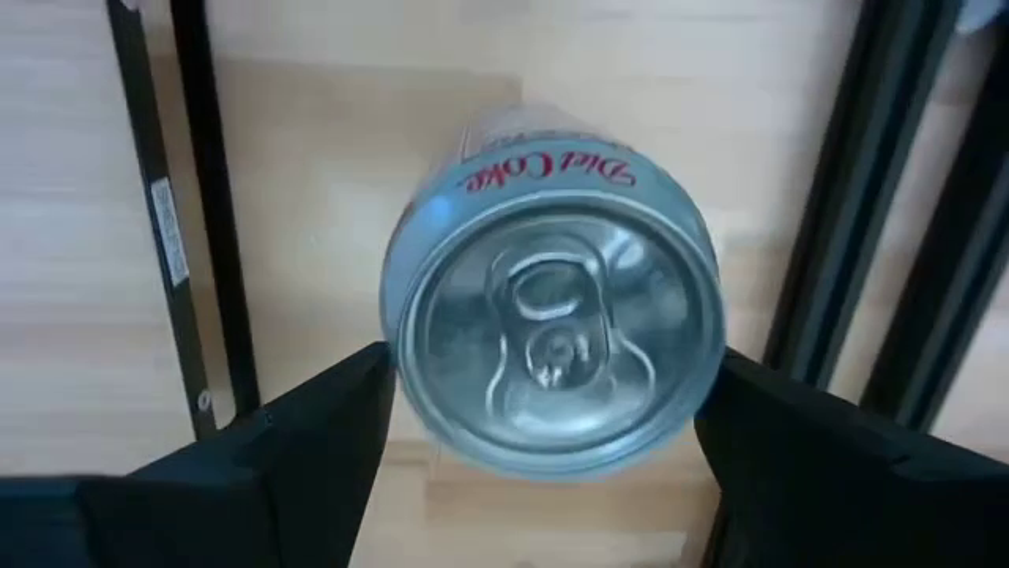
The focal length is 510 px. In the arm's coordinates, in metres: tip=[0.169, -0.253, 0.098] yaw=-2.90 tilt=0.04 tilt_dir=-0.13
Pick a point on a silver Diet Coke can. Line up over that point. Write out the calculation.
Silver Diet Coke can: at (551, 330)
Going straight down, the gripper lands at: (550, 368)
Error right in the image ≈ -0.001 m
Error up in the image ≈ 0.016 m
Image right, in the arm's axes = (cos(yaw), sin(yaw)) = (cos(-2.90), sin(-2.90)) = (-0.971, -0.239)
Image up, in the arm's axes = (-sin(yaw), cos(yaw)) = (0.239, -0.971)
Move = error right · image right + error up · image up = -0.001 · (-0.971, -0.239) + 0.016 · (0.239, -0.971) = (0.005, -0.015) m
Goal = tip + move = (0.169, -0.253) + (0.005, -0.015) = (0.174, -0.268) m
Distance to move = √(0.005² + (-0.015)²) = 0.016 m
Lined up already (within 0.02 m)? 0.016 < 0.02, so yes
